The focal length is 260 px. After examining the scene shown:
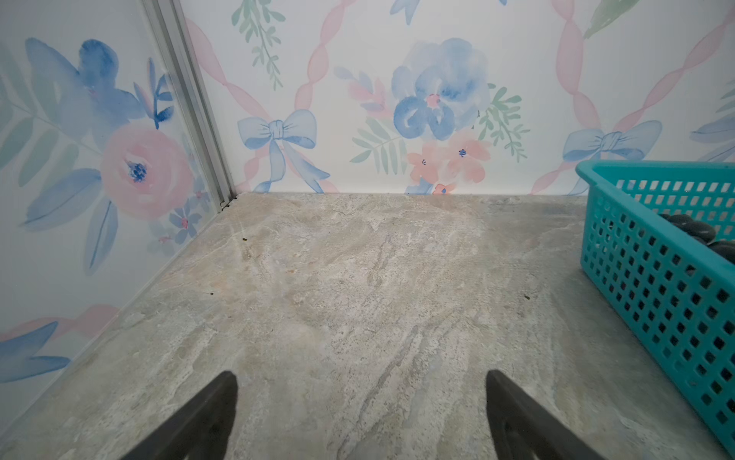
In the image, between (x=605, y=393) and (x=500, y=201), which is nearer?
(x=605, y=393)

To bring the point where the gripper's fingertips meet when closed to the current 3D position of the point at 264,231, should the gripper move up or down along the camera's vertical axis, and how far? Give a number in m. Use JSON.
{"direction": "up", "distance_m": 0.055}

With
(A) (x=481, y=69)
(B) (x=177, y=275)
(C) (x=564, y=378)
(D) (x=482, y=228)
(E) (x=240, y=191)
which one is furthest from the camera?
(E) (x=240, y=191)

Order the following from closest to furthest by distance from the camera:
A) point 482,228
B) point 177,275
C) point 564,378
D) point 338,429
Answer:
point 338,429 < point 564,378 < point 177,275 < point 482,228

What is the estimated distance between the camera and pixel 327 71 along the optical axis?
410 mm

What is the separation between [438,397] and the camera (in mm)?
191

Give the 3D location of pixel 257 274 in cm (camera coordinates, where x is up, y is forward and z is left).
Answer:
(-4.4, 30.5, 12.4)

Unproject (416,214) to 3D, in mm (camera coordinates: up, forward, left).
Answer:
(29, 397, -83)

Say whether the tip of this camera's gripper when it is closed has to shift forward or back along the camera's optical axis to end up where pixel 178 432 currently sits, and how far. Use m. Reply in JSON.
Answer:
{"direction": "back", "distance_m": 0.030}

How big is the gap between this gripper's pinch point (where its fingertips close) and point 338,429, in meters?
0.113

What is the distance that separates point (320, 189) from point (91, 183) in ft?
1.036

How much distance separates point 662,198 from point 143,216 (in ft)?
2.057

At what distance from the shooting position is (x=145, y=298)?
0.925ft

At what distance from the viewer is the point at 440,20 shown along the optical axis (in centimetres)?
36.8

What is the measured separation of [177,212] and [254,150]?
16.5 cm

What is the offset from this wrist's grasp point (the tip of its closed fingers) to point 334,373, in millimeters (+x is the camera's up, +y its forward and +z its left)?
(-54, 113, 22)

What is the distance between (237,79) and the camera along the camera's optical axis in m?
0.429

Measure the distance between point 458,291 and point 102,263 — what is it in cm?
41.9

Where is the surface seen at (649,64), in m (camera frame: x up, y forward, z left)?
(0.231, 0.373, -0.417)

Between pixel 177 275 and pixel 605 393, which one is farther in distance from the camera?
pixel 177 275

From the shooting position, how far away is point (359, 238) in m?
0.352

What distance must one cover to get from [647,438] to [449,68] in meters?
0.432

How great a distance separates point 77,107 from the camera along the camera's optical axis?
0.286 meters

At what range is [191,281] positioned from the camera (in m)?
0.301

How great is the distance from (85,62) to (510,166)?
606 millimetres

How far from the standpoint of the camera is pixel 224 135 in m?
0.475

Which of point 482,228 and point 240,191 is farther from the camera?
point 240,191
